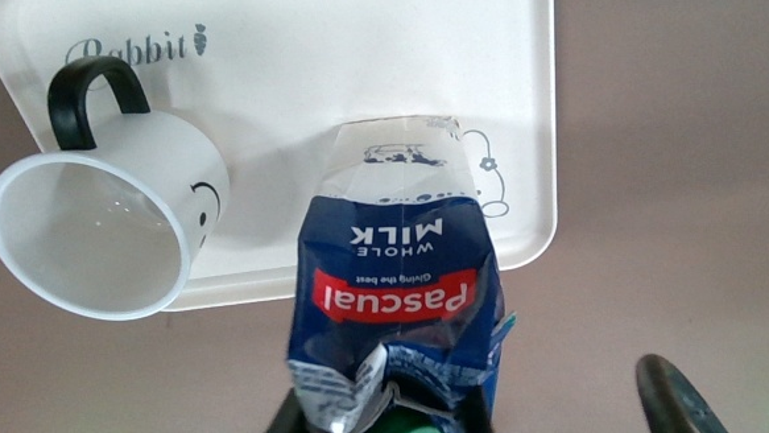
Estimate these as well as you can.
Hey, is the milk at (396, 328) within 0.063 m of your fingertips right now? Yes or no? Yes
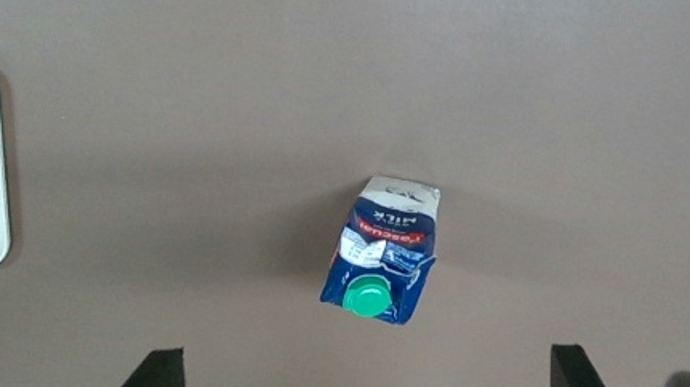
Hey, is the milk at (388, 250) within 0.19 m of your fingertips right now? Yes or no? No
